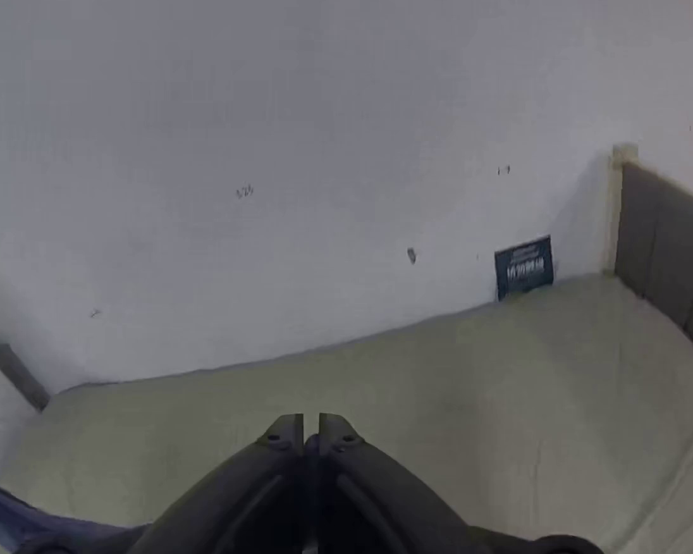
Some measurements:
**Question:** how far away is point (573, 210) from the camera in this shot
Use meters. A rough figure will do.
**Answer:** 0.85

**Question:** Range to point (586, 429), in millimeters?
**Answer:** 542

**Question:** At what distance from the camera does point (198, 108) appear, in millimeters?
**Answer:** 684

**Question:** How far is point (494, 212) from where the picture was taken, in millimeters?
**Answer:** 848

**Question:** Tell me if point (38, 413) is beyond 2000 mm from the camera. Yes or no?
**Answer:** no

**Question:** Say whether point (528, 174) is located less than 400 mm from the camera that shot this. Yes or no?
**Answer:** no

